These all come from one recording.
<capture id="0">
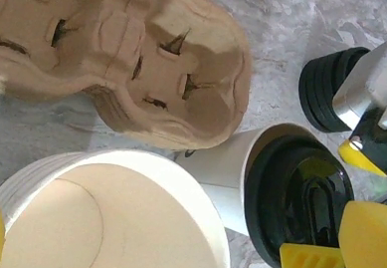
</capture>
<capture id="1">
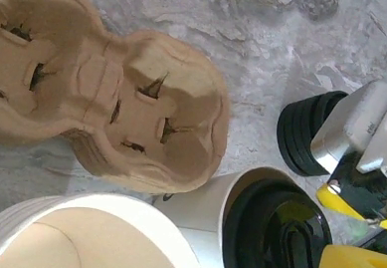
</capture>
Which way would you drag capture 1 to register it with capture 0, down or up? Up
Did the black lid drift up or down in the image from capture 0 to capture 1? Down
